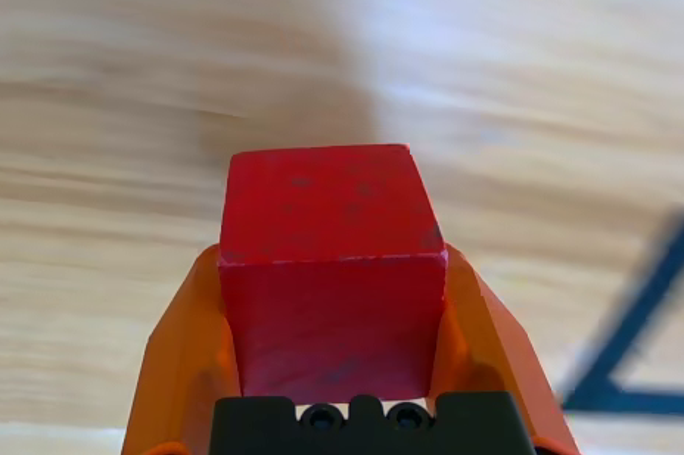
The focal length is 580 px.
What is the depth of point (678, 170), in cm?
18.0
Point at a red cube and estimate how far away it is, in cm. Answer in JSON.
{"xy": [332, 248], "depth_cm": 11.1}
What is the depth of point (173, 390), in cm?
9.7
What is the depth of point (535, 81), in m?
0.160
